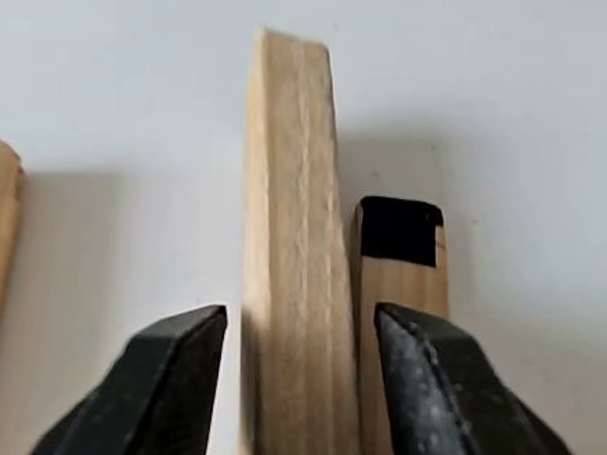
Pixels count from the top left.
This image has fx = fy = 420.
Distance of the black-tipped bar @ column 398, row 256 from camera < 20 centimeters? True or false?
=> true
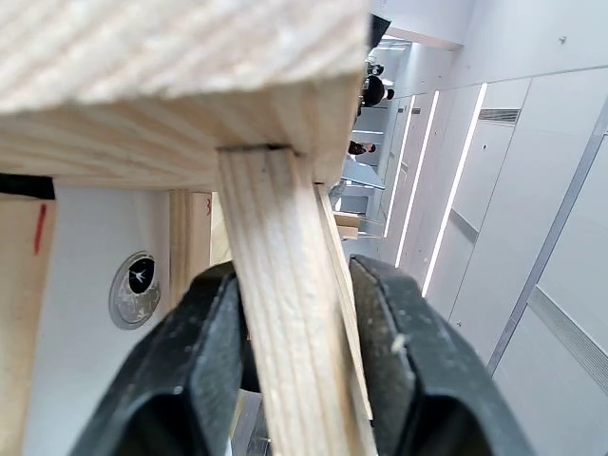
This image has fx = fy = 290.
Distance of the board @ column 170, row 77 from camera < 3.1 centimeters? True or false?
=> false
